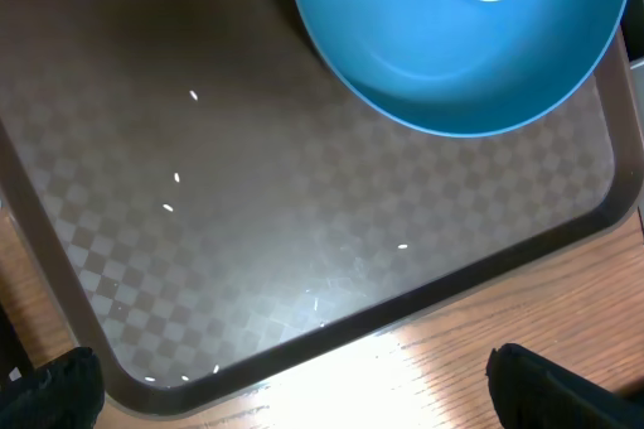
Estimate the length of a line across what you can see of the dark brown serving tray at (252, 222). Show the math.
Physical size ≈ 42.2 cm
Edges: (8, 205), (634, 205)
Apparent size = 634 - 8 = 626 px
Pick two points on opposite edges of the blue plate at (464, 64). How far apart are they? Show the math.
Physical size ≈ 15.5 cm
Edges: (330, 66), (594, 66)
Apparent size = 594 - 330 = 264 px
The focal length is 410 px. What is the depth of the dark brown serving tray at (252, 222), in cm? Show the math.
Depth = focal length * physical size / apparent size = 410 * 42.2 / 626 = 27.6 cm
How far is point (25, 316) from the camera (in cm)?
26.3
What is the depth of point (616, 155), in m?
0.295
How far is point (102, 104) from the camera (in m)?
0.252
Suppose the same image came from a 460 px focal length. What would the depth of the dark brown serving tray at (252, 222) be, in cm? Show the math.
Depth = focal length * physical size / apparent size = 460 * 42.2 / 626 = 31.0 cm
